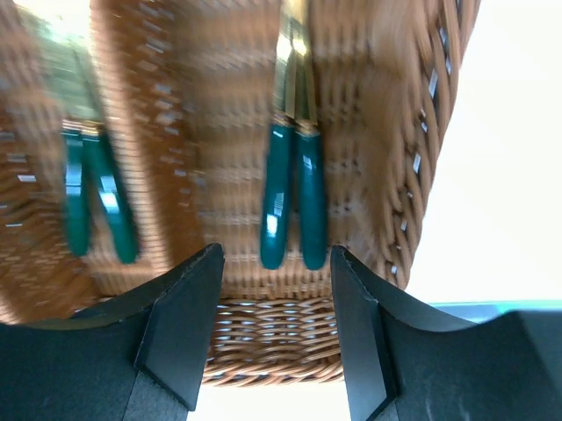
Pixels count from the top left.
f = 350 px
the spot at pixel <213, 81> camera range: 154mm
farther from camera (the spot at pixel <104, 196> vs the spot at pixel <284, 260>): The spot at pixel <284, 260>
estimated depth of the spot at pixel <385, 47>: 125mm
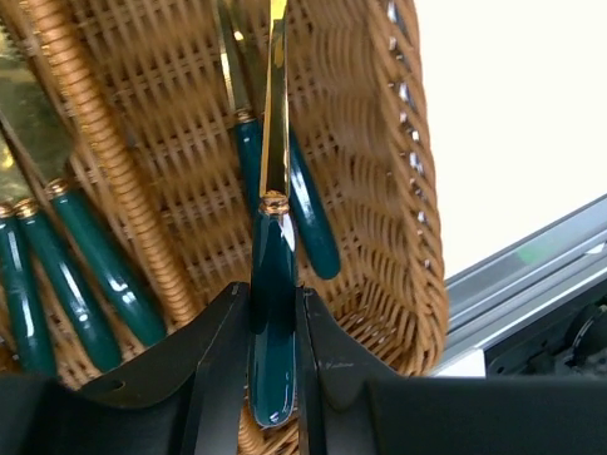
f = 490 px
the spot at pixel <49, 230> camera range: 187mm
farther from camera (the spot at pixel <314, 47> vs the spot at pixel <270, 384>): The spot at pixel <314, 47>
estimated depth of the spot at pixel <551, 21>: 259mm
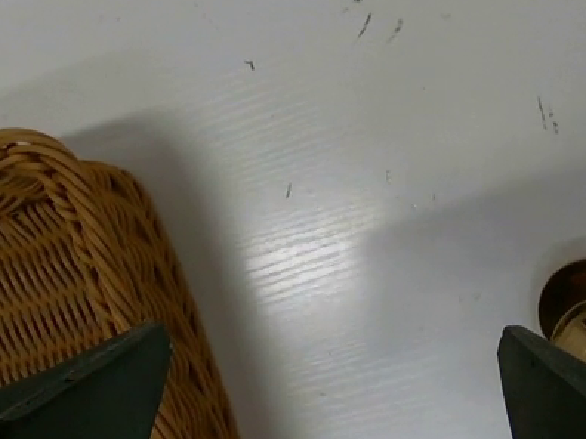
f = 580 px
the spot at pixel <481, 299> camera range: 245mm
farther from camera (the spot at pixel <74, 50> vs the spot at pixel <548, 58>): The spot at pixel <74, 50>
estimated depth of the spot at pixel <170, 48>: 284mm
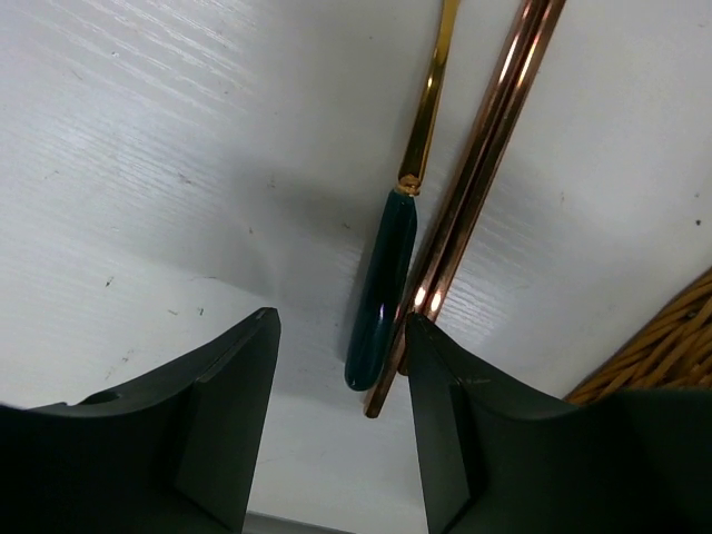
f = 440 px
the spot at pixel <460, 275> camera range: 158mm
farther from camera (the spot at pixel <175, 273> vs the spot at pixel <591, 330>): The spot at pixel <591, 330>
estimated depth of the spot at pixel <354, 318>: 164mm
